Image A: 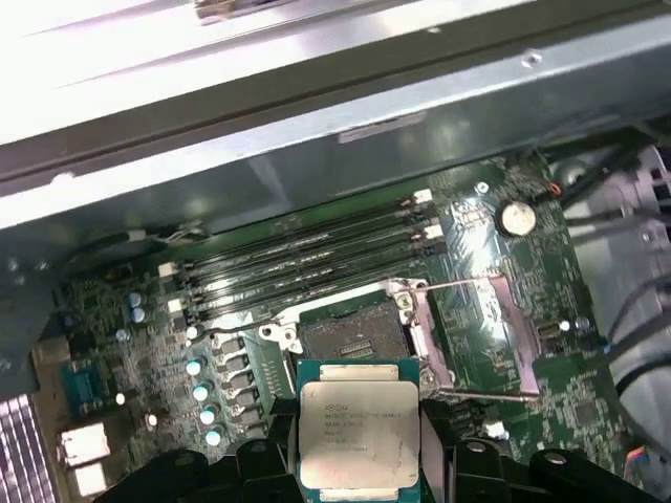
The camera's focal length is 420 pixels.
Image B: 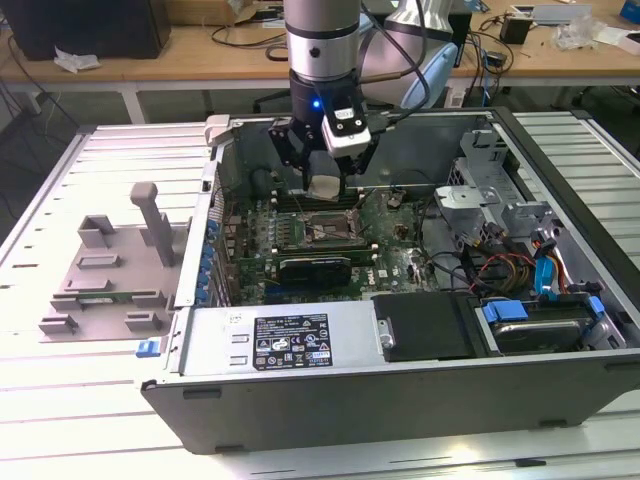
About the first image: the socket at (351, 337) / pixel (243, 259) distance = 0.078 meters
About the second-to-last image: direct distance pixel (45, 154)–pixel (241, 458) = 0.089 meters
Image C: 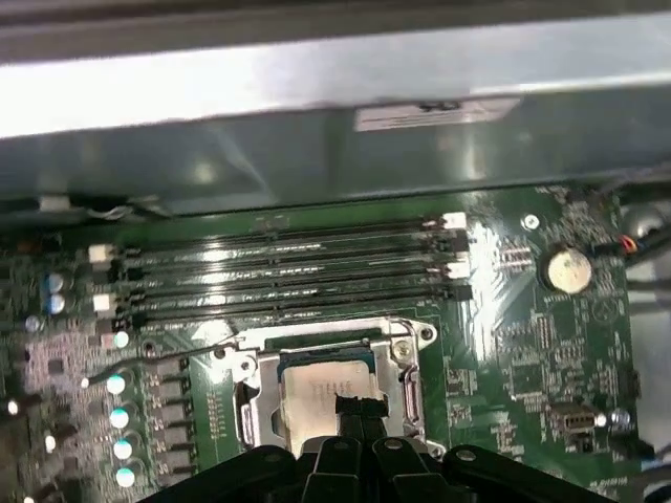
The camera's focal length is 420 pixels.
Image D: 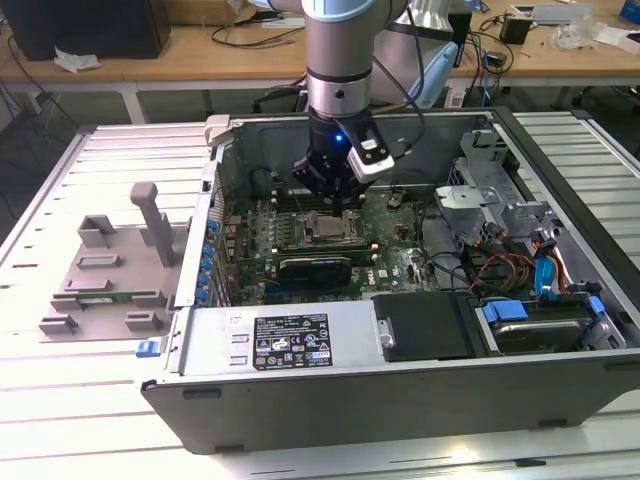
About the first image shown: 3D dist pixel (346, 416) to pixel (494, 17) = 0.130 meters
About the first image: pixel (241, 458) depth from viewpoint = 0.109 meters
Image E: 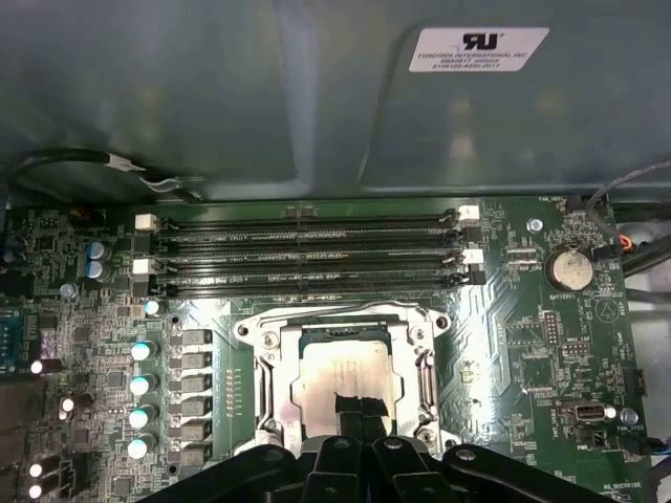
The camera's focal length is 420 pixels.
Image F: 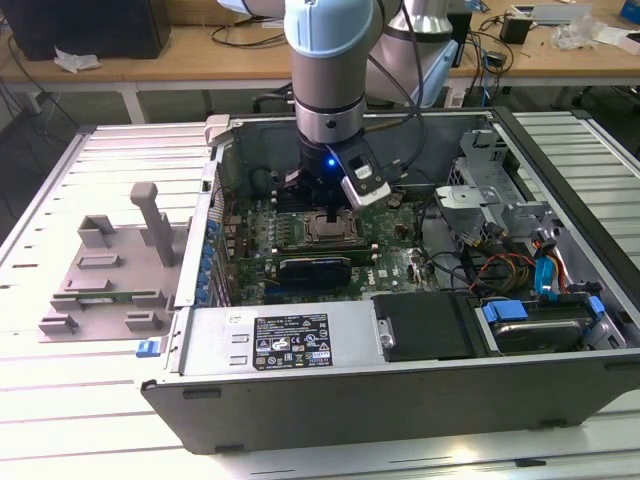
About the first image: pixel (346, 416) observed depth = 0.149 meters
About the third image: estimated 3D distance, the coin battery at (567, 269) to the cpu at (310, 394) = 0.129 meters
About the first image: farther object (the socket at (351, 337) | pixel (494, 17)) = the socket at (351, 337)
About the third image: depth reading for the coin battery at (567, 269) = 0.188 meters
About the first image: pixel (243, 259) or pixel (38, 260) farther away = pixel (243, 259)
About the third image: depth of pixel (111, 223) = 0.187 meters
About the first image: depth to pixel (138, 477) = 0.100 meters
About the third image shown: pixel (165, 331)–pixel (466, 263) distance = 0.138 meters
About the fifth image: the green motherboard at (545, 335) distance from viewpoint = 0.204 meters
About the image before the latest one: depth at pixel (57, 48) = 0.102 meters
